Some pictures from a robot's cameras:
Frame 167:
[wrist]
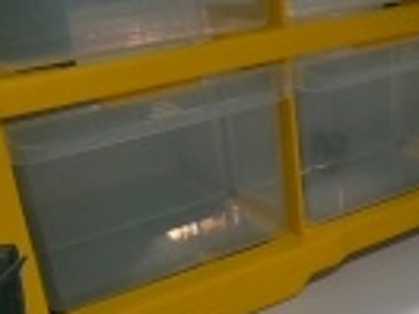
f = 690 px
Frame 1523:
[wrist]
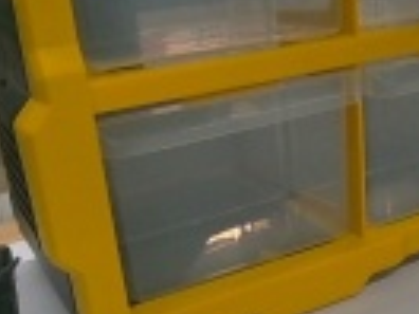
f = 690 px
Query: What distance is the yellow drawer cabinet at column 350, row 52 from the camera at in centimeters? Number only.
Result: 29.6
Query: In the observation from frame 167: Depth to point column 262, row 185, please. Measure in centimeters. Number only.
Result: 31.2
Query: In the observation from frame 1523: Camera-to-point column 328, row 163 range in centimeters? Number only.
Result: 31.6
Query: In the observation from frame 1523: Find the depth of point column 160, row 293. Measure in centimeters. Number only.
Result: 29.1
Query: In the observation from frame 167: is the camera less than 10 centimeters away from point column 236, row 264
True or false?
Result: False
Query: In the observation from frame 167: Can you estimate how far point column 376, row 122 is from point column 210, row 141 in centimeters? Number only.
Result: 9.4
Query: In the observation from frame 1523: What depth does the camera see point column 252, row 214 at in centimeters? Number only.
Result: 30.7
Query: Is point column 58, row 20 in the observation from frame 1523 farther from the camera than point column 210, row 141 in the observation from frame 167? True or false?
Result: False
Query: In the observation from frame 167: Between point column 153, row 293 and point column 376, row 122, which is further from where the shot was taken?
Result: point column 376, row 122
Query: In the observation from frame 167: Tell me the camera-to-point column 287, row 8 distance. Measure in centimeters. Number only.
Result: 29.1
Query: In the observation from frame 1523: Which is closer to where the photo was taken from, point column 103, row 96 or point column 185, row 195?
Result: point column 103, row 96
